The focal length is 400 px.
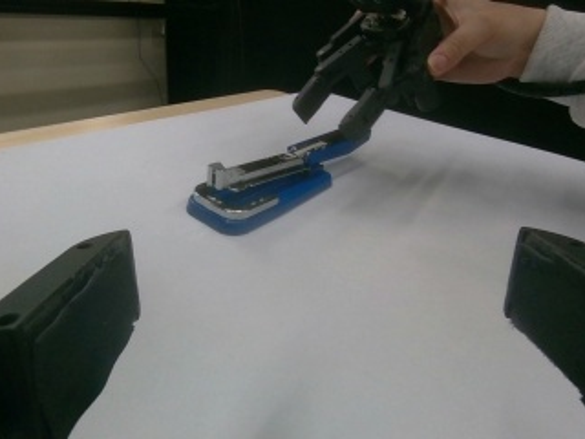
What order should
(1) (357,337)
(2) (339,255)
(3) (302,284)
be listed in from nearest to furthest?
(1) (357,337) → (3) (302,284) → (2) (339,255)

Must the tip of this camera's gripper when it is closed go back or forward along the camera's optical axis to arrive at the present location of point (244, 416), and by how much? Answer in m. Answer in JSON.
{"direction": "forward", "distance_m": 0.052}

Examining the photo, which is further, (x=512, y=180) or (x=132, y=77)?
(x=132, y=77)

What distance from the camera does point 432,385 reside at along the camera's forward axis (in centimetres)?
19.3

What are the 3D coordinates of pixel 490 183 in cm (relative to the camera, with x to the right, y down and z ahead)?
(21.2, -3.8, 42.8)

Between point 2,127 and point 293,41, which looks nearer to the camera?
point 293,41

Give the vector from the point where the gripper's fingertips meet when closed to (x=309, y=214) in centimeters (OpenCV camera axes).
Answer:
(0.7, -1.1, 20.5)

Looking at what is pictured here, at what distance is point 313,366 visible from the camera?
0.633 ft

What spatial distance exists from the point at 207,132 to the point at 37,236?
0.232m

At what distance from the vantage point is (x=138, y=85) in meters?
1.594

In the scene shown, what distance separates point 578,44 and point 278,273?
29.1 centimetres

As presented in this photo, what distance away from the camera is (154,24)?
1535 millimetres

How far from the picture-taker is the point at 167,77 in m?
1.610

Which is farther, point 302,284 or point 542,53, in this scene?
point 542,53

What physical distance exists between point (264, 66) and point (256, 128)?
2.718ft

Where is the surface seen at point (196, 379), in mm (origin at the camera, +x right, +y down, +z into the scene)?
(-43, 72, 177)

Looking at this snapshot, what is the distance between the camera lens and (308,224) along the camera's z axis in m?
0.307

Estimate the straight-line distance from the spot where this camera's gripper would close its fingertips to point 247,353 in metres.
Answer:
0.103

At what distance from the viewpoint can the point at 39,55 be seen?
1.302 m

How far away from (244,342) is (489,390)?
12.2 cm

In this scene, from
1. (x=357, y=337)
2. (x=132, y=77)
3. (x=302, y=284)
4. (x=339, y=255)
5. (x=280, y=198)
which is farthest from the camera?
(x=132, y=77)

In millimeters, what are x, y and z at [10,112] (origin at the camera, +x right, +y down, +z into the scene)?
(-956, -362, 1307)

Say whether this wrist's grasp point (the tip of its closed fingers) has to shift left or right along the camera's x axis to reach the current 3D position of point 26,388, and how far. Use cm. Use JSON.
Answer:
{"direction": "left", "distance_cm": 4.5}

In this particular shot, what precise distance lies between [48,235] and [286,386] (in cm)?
18.3

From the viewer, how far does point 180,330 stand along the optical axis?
0.200 m

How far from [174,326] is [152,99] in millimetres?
1657

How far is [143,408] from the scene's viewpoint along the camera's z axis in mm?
162
